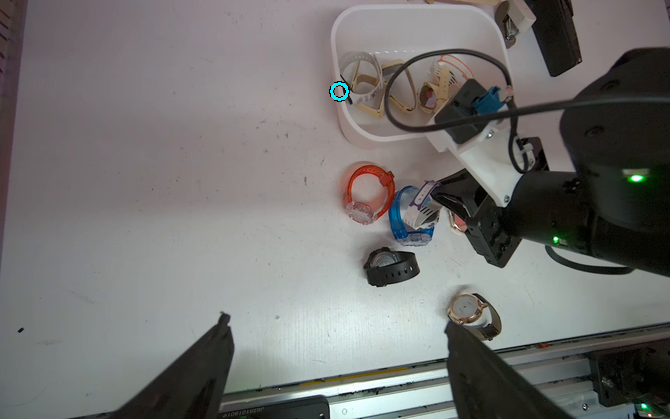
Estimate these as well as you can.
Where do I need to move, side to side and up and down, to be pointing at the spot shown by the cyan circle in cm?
Right 0.4 cm / up 7.6 cm
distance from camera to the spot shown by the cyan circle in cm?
27.3 cm
